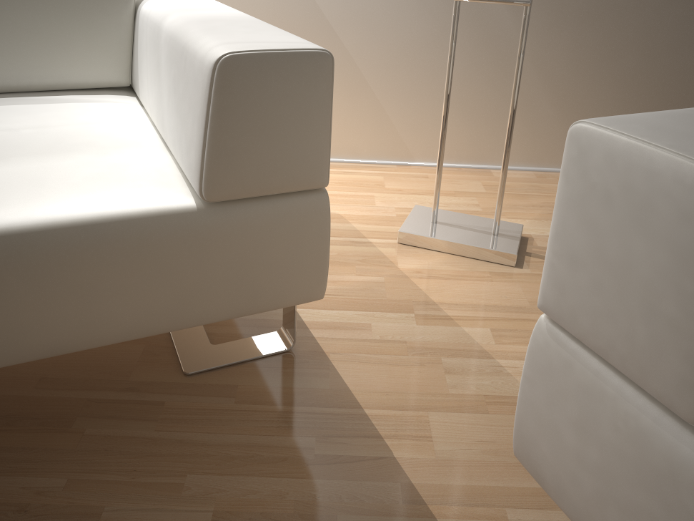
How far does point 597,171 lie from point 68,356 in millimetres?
963

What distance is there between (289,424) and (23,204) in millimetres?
513

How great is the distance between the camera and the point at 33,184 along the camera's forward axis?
0.81 meters

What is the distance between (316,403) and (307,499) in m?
0.18

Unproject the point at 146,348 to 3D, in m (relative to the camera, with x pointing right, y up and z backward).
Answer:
(-0.36, -0.16, -1.17)

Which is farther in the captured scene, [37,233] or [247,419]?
[247,419]

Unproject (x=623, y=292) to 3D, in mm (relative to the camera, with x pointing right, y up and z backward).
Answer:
(228, -25, -528)

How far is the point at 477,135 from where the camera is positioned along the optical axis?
2.05m

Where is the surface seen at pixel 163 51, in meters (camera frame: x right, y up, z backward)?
(-0.30, 0.34, -0.98)

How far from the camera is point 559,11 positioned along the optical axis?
1.85 m

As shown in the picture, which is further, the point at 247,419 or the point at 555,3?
the point at 555,3

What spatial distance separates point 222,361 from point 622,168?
0.82 meters

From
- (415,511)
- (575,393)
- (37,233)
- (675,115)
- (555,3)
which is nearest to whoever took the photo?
(675,115)

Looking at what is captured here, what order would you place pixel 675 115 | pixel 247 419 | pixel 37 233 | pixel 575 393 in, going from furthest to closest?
pixel 247 419 > pixel 37 233 > pixel 575 393 > pixel 675 115

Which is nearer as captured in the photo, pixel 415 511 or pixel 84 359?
pixel 415 511

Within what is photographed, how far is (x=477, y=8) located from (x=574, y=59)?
360 millimetres

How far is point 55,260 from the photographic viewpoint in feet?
2.52

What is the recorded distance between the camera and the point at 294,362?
1158mm

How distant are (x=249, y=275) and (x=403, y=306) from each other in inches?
20.1

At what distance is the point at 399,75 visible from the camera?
76.7 inches

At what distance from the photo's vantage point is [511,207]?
1821 millimetres

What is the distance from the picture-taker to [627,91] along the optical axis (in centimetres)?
198

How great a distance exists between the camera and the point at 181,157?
88 cm
